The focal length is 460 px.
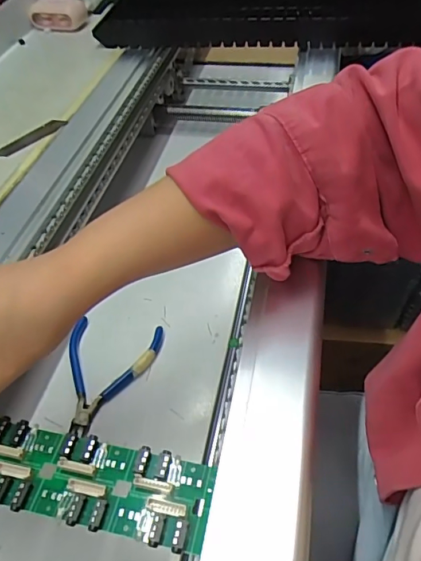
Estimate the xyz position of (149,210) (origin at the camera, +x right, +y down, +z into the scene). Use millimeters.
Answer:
(-33, -38, 249)

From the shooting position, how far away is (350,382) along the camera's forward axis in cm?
92.8

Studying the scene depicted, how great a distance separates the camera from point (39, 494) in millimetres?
247

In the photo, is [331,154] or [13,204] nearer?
[331,154]

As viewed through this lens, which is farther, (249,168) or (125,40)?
(125,40)

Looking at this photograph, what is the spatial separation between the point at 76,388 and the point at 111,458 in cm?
15.2

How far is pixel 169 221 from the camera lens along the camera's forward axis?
0.822ft

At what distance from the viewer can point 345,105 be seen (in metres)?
0.261

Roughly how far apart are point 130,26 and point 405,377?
510mm

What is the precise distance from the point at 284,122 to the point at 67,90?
38.0cm

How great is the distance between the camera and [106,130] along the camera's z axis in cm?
47.6

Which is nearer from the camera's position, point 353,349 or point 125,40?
point 125,40

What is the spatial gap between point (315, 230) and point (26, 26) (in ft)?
1.815

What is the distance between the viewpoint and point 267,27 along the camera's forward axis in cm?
54.0

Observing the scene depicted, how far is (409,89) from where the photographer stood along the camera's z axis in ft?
0.828

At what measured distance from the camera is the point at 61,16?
2.004 feet

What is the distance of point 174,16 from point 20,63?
0.202 m

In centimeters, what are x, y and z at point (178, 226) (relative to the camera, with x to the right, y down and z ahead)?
(-1.8, -3.0, 25.4)

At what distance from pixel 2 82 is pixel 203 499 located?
50.1cm

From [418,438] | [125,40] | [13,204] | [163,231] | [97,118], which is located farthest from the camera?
[125,40]

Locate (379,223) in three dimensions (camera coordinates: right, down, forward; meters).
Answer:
(0.105, -0.035, 0.284)

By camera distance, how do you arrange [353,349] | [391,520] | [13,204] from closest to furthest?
1. [391,520]
2. [13,204]
3. [353,349]

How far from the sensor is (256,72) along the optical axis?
0.798m
